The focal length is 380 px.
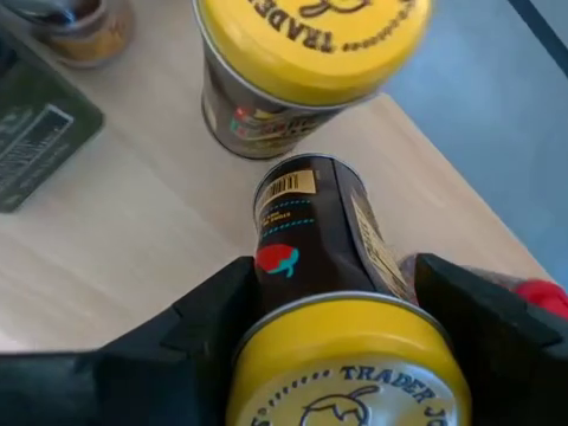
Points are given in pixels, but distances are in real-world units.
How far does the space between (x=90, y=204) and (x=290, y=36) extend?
0.13 metres

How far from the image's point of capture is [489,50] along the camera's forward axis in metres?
1.19

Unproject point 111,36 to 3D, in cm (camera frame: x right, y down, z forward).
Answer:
(-6.6, -6.8, 15.0)

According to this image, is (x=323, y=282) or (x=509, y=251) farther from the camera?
(x=509, y=251)

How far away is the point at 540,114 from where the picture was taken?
122.6 centimetres

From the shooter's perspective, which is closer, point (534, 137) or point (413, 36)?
point (413, 36)

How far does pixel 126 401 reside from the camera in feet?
0.15

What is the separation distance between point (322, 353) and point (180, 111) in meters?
0.14

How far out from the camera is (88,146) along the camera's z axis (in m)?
0.17

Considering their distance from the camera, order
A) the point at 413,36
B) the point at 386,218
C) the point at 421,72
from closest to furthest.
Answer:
the point at 413,36 < the point at 386,218 < the point at 421,72

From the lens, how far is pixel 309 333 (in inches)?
2.57

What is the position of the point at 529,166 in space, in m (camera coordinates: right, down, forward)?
(0.803, -0.152, 1.218)

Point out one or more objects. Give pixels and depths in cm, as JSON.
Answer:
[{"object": "shelf", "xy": [136, 225], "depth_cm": 16.8}, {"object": "yellow-lidded jar", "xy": [324, 297], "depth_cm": 7.0}]

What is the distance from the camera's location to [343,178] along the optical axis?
0.408 feet

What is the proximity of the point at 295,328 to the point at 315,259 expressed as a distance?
0.84 inches

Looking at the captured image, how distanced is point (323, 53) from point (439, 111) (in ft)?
3.99

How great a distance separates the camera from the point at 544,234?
4.043 ft

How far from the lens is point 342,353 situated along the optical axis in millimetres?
62
